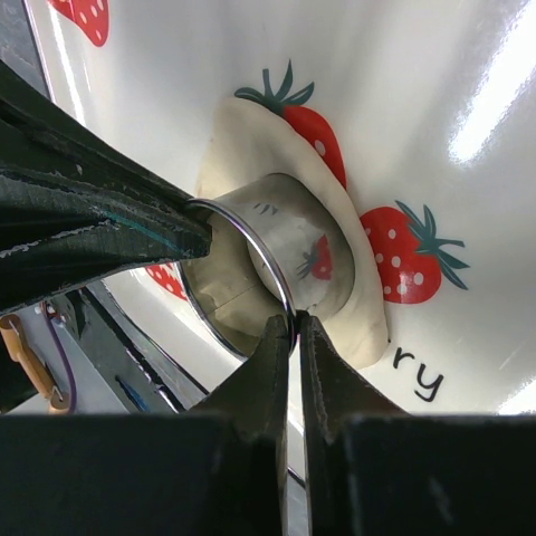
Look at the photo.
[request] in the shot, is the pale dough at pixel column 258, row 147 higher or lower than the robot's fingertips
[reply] higher
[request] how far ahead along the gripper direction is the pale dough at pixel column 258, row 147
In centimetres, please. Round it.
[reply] approximately 5 cm
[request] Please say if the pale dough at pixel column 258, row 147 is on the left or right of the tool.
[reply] left
